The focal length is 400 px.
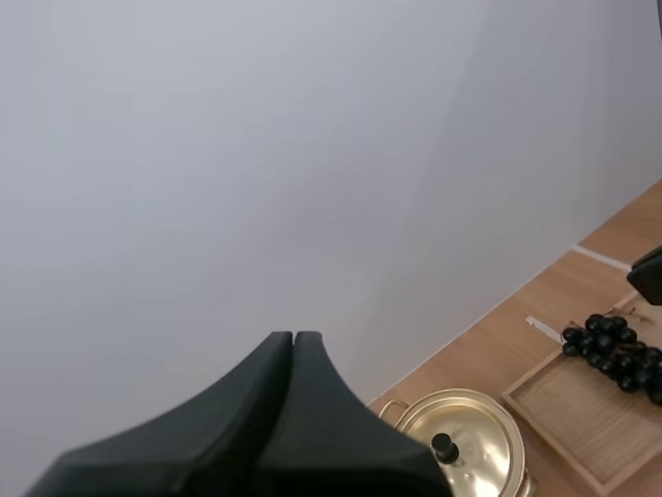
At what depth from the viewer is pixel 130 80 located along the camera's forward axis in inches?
15.58

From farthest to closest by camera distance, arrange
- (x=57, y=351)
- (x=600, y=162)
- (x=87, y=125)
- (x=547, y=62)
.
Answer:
(x=600, y=162) → (x=547, y=62) → (x=57, y=351) → (x=87, y=125)

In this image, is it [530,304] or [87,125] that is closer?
[87,125]

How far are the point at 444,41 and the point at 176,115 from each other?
0.333 meters

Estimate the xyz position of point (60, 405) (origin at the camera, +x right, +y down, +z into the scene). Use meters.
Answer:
(-0.340, 0.196, 0.488)

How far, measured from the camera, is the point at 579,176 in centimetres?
65.9

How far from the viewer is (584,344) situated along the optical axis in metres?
0.514

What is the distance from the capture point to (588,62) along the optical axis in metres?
0.583

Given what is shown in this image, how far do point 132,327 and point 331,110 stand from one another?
1.167ft

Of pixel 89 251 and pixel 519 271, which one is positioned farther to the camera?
pixel 519 271

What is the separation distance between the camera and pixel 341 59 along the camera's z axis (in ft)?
1.514

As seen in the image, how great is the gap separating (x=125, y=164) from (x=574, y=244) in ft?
2.346

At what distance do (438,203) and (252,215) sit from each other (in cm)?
26.5

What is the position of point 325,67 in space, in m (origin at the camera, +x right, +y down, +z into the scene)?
(-0.014, -0.204, 0.458)

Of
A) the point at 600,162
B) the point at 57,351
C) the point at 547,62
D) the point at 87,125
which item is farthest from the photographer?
the point at 600,162

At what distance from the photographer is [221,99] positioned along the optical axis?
43.3 centimetres

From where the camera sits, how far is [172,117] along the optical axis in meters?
0.421

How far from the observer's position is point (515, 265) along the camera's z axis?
0.680 metres

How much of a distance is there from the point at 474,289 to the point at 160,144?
20.15 inches

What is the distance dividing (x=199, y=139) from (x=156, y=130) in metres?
0.043

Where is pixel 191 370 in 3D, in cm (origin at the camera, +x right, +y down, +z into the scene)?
(-19.5, 16.7, 53.6)

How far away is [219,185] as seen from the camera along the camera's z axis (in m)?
0.464

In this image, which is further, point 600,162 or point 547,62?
point 600,162
